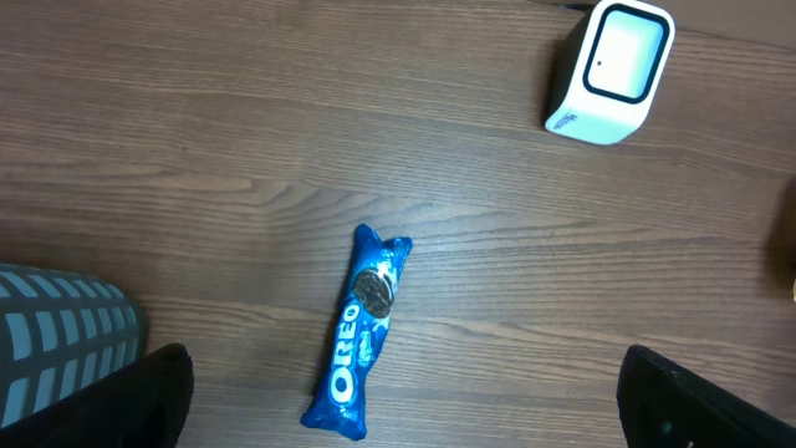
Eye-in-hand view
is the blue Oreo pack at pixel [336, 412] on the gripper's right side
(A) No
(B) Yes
A
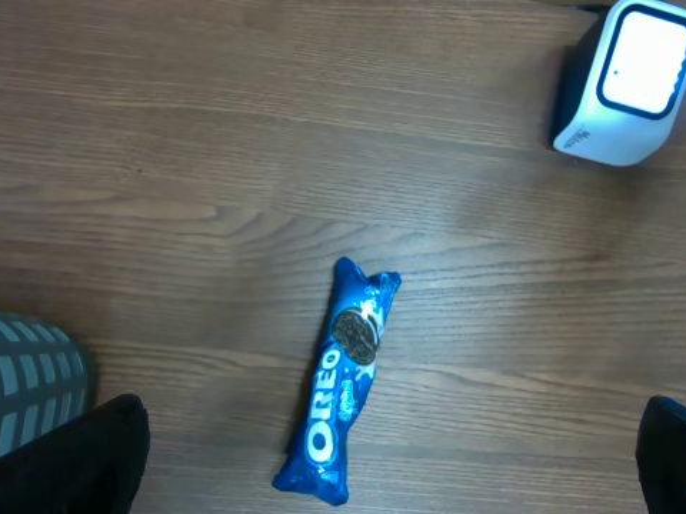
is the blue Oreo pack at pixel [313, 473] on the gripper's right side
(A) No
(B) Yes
A
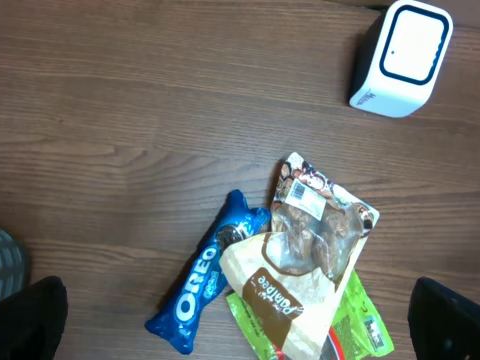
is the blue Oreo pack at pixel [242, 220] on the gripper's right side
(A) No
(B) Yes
B
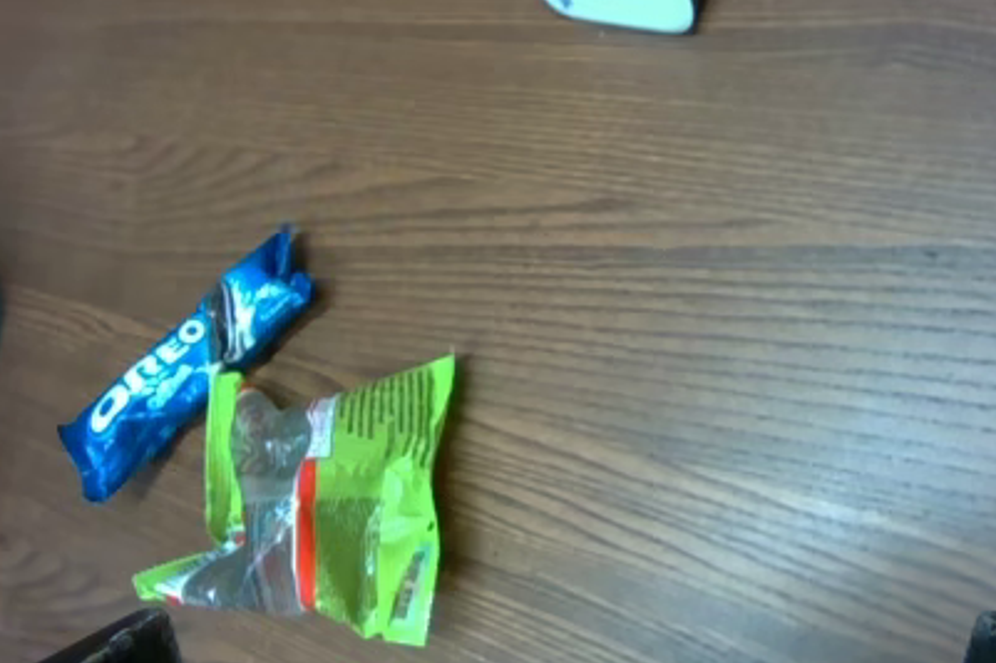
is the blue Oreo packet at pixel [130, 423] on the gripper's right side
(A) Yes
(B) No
B
